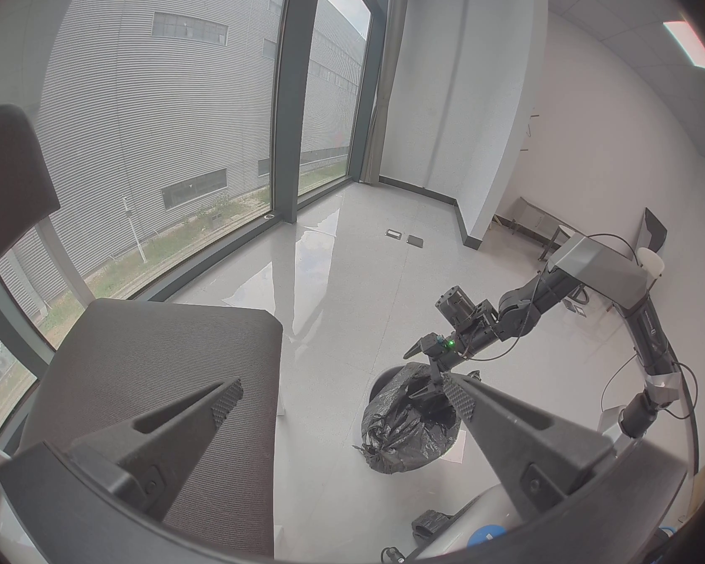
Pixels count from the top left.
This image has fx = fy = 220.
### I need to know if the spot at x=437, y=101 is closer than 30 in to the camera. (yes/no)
no

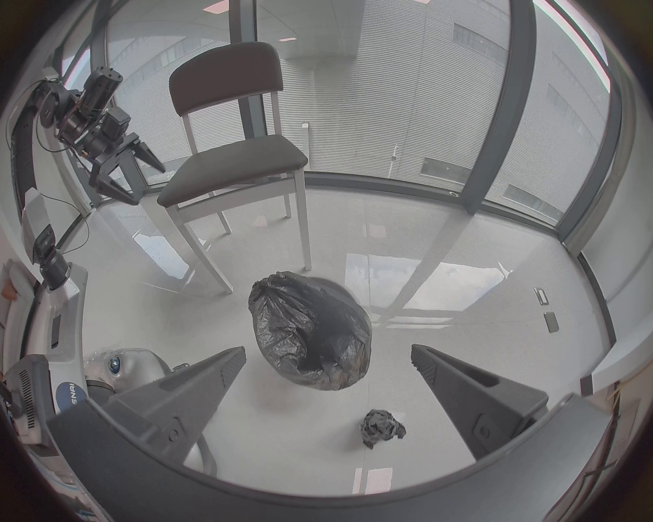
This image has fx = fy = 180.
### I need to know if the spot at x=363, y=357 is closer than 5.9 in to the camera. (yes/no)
no

